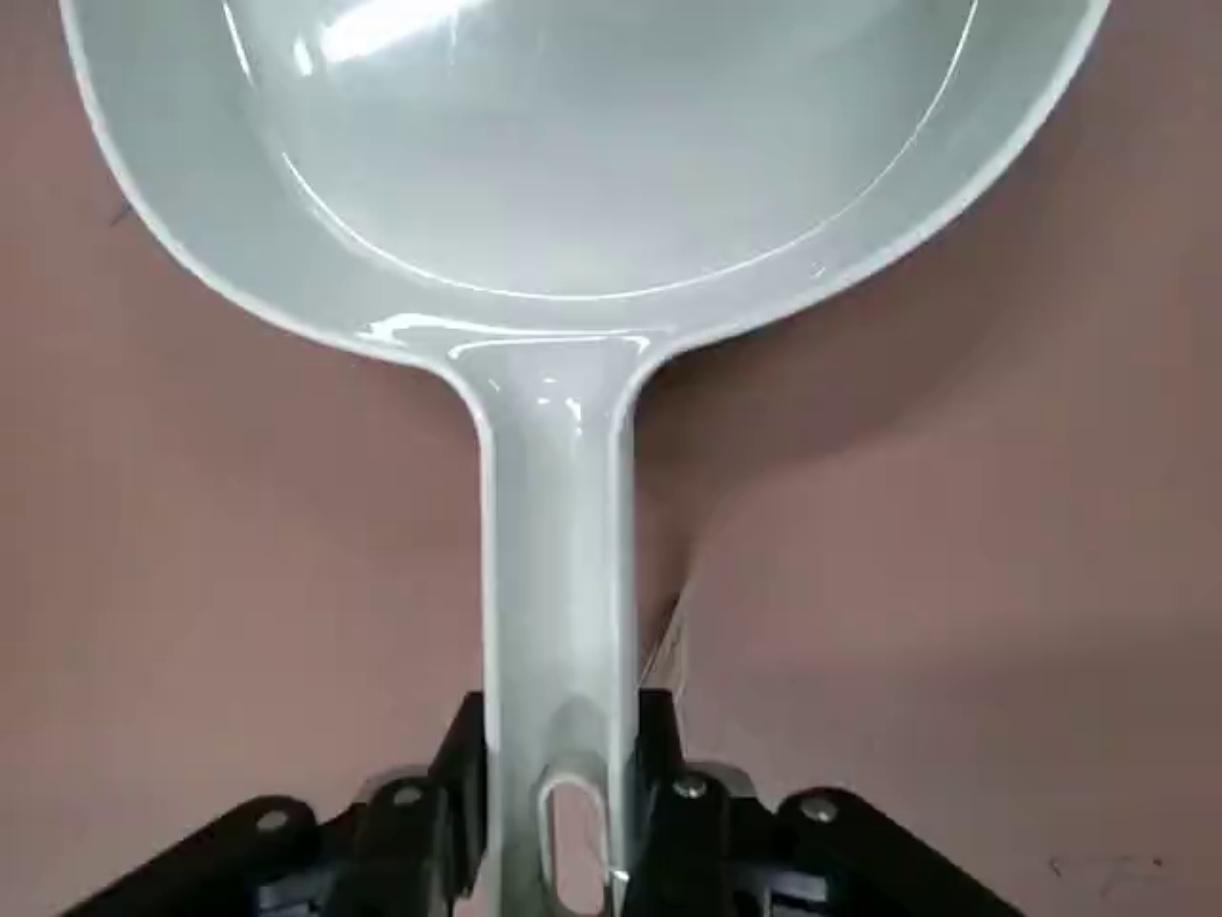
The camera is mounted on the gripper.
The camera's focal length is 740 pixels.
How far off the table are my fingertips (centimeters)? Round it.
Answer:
The drop is 7 cm.
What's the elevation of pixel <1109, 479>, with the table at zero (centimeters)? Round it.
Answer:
Its height is 0 cm.
